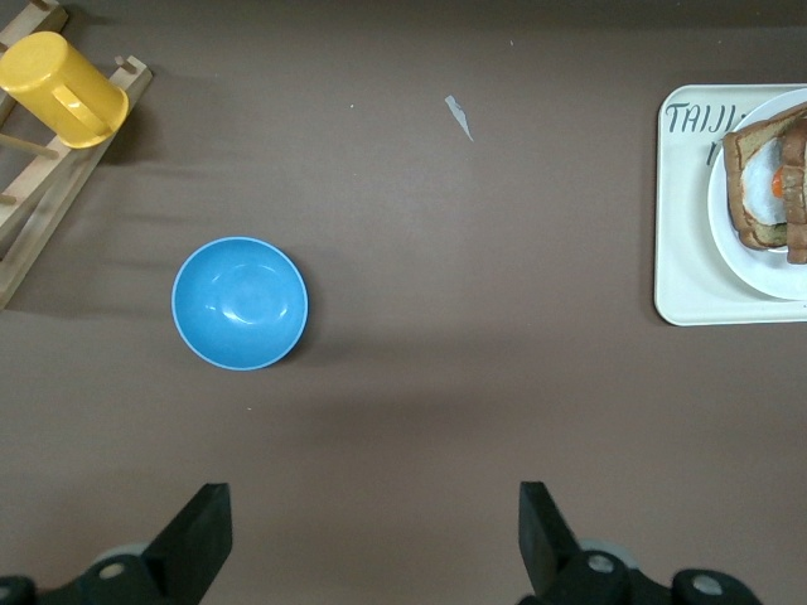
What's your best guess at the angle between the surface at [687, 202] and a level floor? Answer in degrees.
1 degree
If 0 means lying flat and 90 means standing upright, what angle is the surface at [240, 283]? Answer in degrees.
12 degrees
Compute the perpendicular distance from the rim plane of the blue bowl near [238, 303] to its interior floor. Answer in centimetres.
3.7 centimeters
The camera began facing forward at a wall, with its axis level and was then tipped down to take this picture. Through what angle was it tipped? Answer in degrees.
85 degrees
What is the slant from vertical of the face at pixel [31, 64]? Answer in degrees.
68 degrees
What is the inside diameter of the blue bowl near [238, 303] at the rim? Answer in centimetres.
12.4 centimeters
